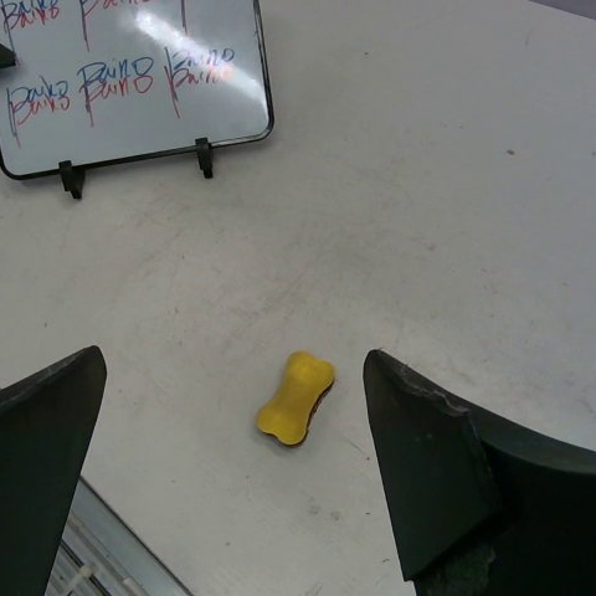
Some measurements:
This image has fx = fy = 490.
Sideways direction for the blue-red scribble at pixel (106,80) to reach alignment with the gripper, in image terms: right.
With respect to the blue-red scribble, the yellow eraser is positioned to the right in the frame.
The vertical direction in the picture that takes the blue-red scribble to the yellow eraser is down.
